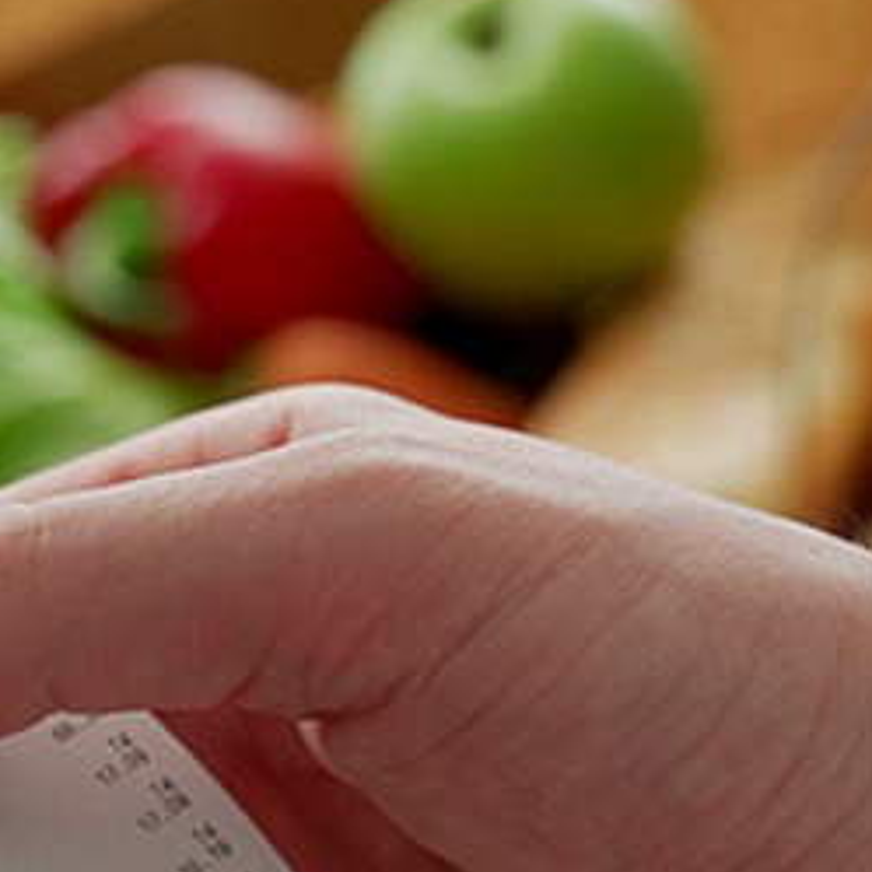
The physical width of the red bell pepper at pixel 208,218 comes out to 0.08 metres.
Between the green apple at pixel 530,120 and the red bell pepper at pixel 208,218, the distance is 0.07 metres.
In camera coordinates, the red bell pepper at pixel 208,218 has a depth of 1.29 metres.
